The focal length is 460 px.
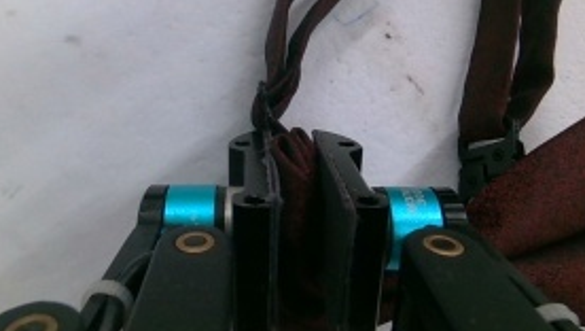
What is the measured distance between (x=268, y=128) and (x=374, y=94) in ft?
0.143

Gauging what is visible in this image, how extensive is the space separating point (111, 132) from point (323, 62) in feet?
0.196

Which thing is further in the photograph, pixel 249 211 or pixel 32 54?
pixel 32 54

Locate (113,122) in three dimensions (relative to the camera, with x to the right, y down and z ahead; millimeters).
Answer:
(-45, -11, 112)

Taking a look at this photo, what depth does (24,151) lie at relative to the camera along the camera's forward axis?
0.106 metres

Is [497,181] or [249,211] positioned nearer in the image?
[249,211]

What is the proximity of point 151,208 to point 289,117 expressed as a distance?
0.177 feet

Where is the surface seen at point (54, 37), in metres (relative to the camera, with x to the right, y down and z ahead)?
(-0.061, -0.033, 0.111)

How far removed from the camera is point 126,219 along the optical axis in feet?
0.360

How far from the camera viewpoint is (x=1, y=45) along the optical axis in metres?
0.107

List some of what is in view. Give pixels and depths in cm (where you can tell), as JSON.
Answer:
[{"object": "strap", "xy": [497, 11], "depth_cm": 12.4}, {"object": "small black clasp", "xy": [486, 153], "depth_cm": 10.9}, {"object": "dark red bow tie", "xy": [306, 213]}]

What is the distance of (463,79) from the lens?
5.43 inches

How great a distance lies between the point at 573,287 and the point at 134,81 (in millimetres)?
108

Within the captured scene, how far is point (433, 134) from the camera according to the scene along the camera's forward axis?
0.437ft

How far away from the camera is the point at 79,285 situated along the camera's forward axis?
0.345ft

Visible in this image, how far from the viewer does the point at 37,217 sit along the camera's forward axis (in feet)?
0.343

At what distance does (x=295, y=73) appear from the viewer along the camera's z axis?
119 mm
